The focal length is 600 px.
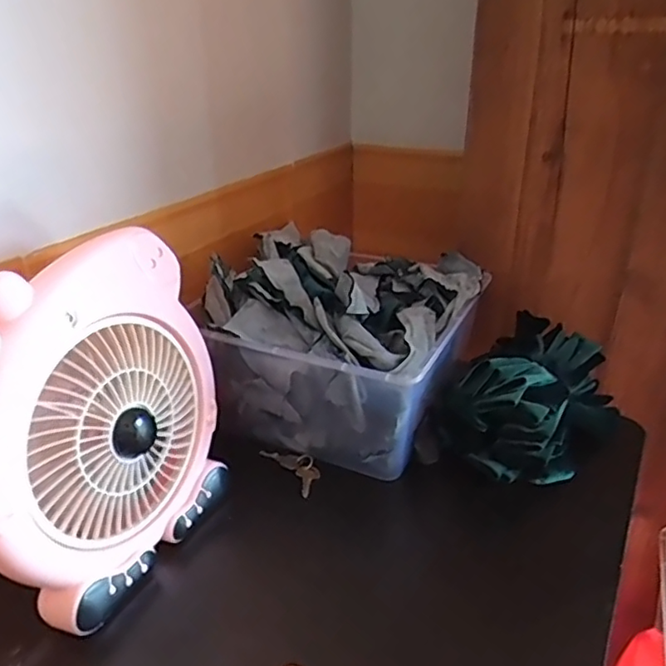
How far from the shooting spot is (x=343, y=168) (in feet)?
3.274

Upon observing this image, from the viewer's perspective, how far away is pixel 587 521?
0.593 metres

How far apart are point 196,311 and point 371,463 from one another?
25.8 centimetres

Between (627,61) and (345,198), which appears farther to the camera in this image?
(345,198)

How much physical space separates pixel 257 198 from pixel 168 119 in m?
0.180

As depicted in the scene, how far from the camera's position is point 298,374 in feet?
2.019

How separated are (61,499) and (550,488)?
46.3 centimetres

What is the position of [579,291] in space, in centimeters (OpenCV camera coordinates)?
(30.8, -5.1, 75.0)

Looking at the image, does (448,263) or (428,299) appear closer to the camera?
(428,299)

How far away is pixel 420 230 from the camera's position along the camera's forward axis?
1098 mm

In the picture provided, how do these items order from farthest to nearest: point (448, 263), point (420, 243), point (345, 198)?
point (420, 243) > point (345, 198) > point (448, 263)

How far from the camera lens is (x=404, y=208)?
108.2 centimetres

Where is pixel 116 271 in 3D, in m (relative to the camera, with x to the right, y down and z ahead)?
(-0.172, -0.049, 0.477)

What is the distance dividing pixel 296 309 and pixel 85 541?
11.98 inches

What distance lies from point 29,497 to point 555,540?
0.466 meters

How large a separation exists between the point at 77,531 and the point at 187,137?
1.499 ft

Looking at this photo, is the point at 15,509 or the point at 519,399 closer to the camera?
the point at 15,509

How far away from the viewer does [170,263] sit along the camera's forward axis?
529 millimetres

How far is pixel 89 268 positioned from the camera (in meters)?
0.452

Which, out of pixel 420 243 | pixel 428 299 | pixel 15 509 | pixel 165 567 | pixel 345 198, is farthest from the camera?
pixel 420 243

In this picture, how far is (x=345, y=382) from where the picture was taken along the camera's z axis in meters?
0.586

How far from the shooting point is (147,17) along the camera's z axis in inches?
24.16

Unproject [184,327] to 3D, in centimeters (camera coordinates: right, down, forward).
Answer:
(-13.6, -0.5, 55.0)
